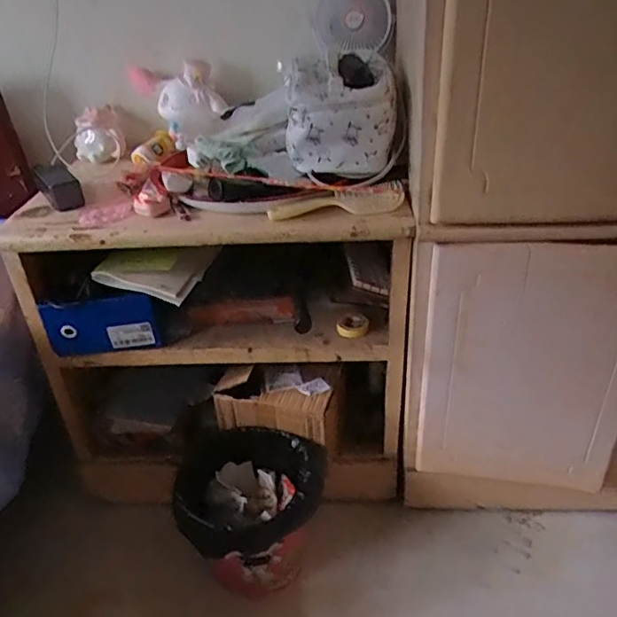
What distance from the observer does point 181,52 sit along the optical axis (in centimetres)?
111.6

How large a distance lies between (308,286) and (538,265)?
435 mm

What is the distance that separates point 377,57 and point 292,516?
2.598 ft

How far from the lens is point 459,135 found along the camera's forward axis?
0.70 metres

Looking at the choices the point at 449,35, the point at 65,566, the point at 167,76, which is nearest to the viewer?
the point at 449,35

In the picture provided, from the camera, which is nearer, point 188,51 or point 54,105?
point 188,51

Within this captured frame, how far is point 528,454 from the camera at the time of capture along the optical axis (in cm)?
110.7

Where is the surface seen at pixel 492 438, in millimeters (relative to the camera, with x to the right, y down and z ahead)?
(363, 256, 1105)

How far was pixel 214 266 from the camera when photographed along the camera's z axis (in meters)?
1.05

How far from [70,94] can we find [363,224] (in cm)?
78.1

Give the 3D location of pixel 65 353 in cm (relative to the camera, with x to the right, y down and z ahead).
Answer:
(-46.5, 8.6, 107.0)

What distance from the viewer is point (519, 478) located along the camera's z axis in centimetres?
113.1

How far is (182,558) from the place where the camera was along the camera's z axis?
42.60 inches

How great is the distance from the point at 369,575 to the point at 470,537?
23.8 cm

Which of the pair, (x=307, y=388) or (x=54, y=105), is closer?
(x=307, y=388)

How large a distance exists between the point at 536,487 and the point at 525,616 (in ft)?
0.79

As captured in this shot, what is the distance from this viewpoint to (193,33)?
1.11 m

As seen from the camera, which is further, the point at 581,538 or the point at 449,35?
the point at 581,538

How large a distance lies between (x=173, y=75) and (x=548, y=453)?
105.9 centimetres

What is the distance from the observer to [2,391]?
1039 mm

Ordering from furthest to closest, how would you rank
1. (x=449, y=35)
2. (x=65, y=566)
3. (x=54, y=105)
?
(x=54, y=105)
(x=65, y=566)
(x=449, y=35)

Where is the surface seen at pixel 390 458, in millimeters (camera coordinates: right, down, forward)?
(172, 315, 1174)

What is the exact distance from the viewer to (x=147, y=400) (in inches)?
47.72
